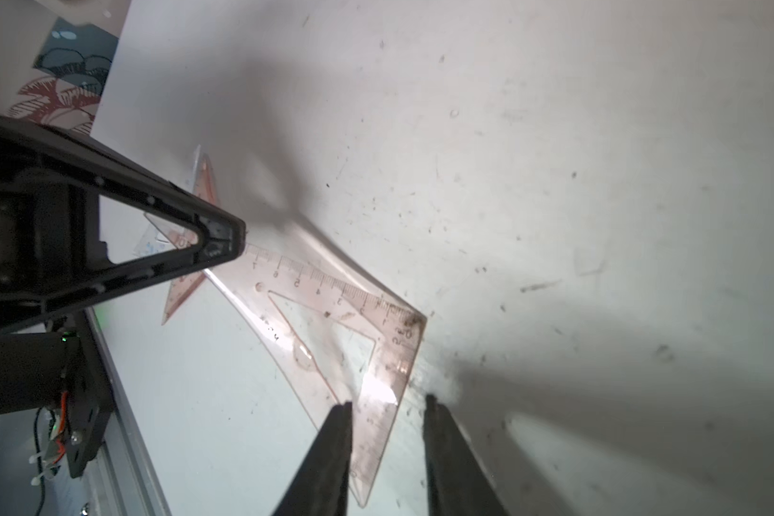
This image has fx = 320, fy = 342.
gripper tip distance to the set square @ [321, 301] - 5.9 centimetres
